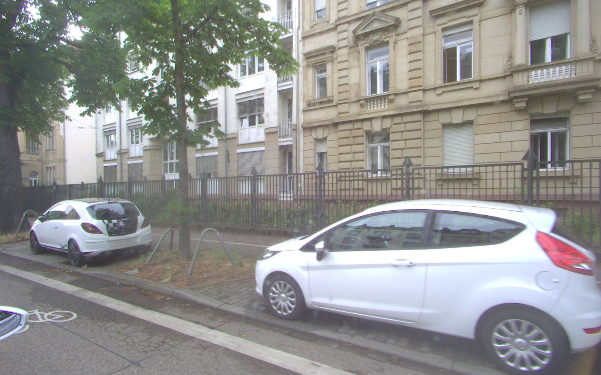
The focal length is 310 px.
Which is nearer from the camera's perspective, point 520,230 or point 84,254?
point 520,230

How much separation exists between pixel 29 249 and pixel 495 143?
16026mm

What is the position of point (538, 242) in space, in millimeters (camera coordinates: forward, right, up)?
(2659, 2056, -408)

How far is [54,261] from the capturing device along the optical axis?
7352 millimetres

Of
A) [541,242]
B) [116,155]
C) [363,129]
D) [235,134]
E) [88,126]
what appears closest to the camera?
[541,242]

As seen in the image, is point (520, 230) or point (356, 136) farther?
point (356, 136)

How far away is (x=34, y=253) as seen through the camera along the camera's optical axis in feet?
27.3

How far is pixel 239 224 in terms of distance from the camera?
11.0 metres

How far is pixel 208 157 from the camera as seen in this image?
2026cm

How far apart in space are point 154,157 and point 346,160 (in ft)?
52.4

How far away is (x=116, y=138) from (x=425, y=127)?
25.1 metres

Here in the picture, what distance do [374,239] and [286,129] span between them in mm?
13337

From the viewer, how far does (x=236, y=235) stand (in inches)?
410

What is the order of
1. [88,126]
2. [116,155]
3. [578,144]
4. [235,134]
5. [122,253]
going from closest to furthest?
[122,253] < [578,144] < [235,134] < [116,155] < [88,126]

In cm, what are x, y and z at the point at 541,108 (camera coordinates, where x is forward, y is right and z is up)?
(1109, 870, 294)

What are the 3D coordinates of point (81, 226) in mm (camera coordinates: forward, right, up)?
(6891, -4914, -707)

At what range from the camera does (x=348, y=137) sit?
14846mm

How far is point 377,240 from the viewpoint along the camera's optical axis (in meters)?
4.75

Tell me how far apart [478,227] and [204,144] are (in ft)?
17.1

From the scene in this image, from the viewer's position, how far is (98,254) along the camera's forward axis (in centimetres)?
693

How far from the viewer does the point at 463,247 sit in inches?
158

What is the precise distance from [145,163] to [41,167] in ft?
63.0
